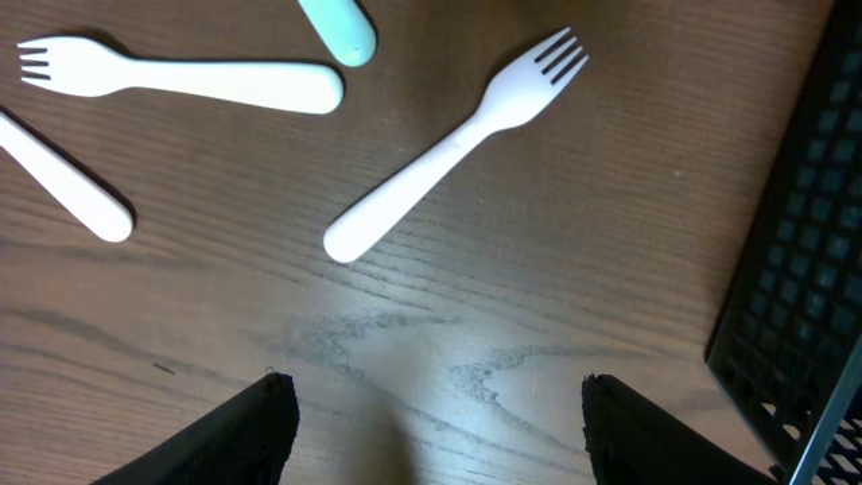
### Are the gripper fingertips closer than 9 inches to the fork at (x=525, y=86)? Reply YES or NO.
YES

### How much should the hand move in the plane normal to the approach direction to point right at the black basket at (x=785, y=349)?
5.9 inches to the right, 1.9 inches down

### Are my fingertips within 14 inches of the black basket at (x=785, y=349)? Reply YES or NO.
YES

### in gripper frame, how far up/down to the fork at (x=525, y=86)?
1.9 inches up

